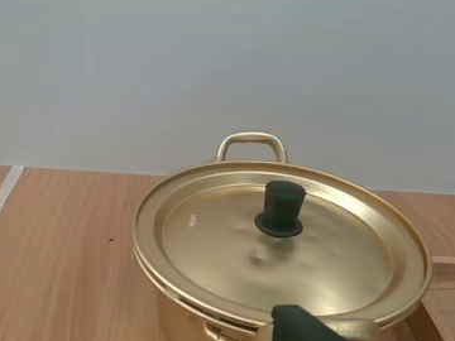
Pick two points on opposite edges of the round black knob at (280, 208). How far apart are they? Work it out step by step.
Physical size: about 3.2 cm
Endpoints: (277, 237), (283, 180)
Size in the image = sqrt((283 - 277)^2 + (237 - 180)^2) = 57 px
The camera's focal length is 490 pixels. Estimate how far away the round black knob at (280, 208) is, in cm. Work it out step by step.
Distance from the camera = focal length * physical size / size in the image = 490 * 3.2 / 57 = 27.5 cm
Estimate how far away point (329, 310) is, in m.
0.239
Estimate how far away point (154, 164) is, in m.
0.493
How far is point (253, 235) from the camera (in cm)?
27.8
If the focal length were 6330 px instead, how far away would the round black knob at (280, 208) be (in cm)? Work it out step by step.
Distance from the camera = focal length * physical size / size in the image = 6330 * 3.2 / 57 = 355.4 cm
